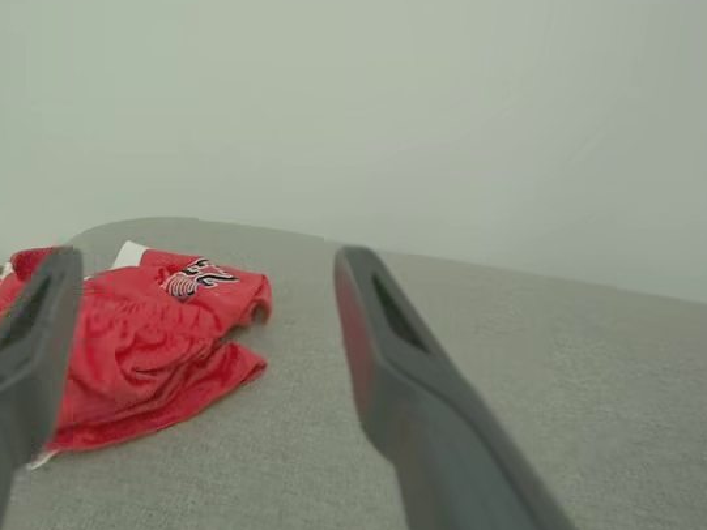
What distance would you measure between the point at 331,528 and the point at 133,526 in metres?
0.08

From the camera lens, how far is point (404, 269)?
1.605 feet

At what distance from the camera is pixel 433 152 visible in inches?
25.31

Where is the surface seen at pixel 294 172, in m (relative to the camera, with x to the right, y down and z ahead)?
(-0.061, -0.094, 0.661)

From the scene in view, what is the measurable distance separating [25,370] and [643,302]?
475 millimetres

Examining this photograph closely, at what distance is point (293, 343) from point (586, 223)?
390 mm

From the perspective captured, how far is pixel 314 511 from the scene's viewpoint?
27.2cm

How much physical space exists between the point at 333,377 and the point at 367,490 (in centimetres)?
7.2

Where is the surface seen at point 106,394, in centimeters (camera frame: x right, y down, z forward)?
(-10.2, 5.5, 25.8)

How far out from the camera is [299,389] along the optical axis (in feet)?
1.09

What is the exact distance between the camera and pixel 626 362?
40.1 centimetres

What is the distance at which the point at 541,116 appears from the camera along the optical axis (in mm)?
623

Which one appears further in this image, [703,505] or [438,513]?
[703,505]

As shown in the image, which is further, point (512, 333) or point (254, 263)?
point (254, 263)

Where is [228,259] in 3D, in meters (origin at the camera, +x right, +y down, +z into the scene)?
(-0.091, -0.004, 0.462)

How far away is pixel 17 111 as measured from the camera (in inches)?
25.79

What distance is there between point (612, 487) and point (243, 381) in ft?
0.55

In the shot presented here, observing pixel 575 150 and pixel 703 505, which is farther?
pixel 575 150

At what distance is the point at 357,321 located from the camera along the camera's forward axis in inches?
3.91

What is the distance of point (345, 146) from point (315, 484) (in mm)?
420

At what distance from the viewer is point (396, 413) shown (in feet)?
0.29

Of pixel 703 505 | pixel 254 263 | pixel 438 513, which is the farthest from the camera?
pixel 254 263

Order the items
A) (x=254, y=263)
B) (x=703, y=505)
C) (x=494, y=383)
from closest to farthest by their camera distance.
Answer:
1. (x=703, y=505)
2. (x=494, y=383)
3. (x=254, y=263)
